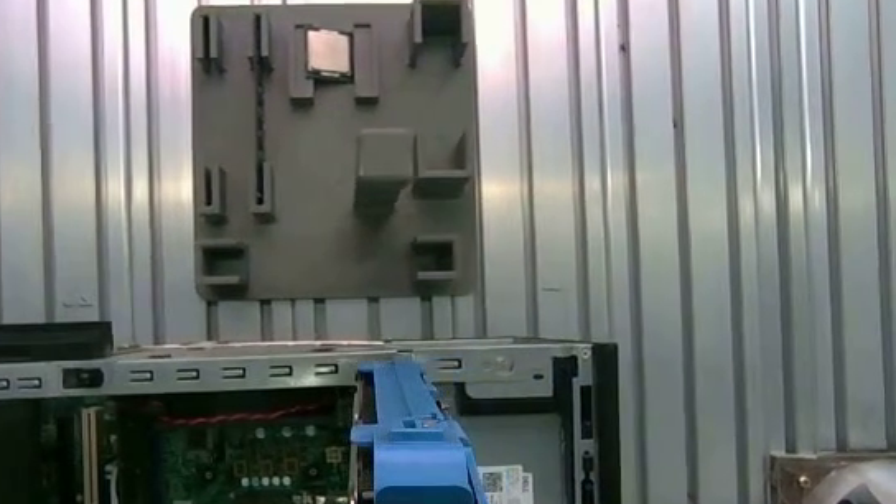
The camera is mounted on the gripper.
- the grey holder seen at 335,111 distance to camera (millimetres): 483
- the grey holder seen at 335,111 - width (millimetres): 203
